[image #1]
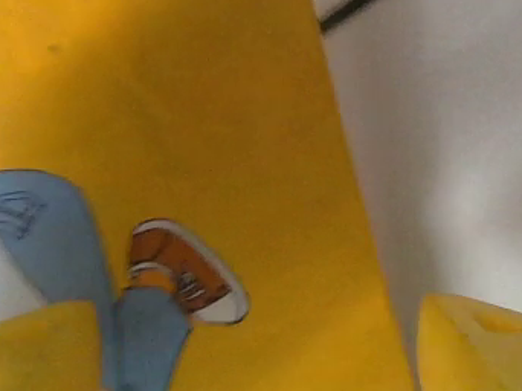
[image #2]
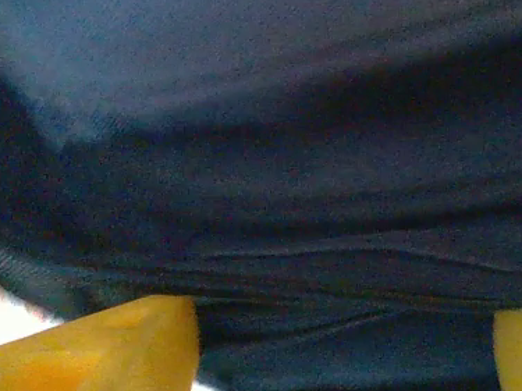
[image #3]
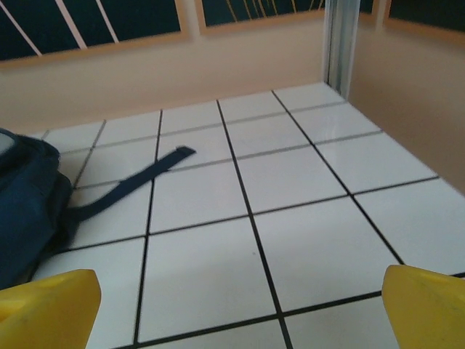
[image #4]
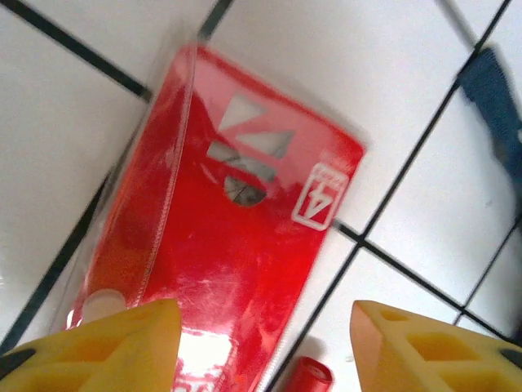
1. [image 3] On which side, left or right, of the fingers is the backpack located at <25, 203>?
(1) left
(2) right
1
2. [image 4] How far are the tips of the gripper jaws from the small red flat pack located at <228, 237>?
2.8 cm
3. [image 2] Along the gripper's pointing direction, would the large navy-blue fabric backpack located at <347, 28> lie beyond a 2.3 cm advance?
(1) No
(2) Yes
1
